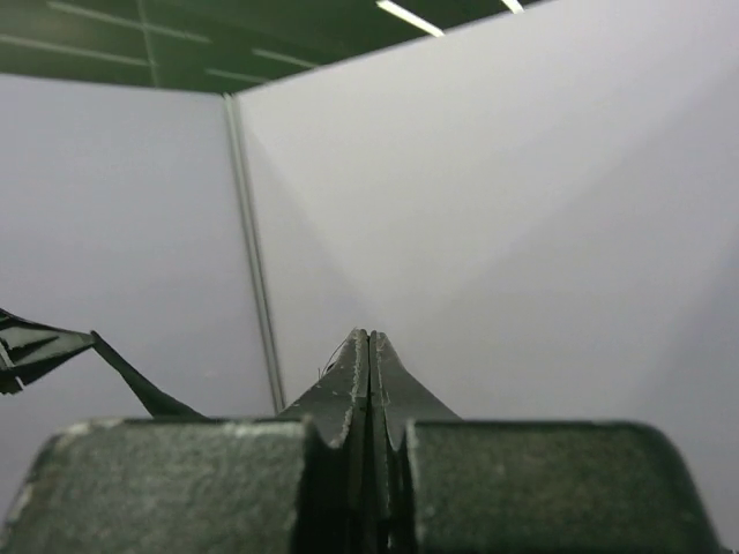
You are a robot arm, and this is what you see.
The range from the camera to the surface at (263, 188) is 110.4cm.
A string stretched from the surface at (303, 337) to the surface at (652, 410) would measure 78.0cm.
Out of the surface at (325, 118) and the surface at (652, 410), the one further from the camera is the surface at (325, 118).
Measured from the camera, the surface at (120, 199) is 91.9cm away.
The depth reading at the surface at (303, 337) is 117.3cm.
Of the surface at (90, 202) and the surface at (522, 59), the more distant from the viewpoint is the surface at (90, 202).
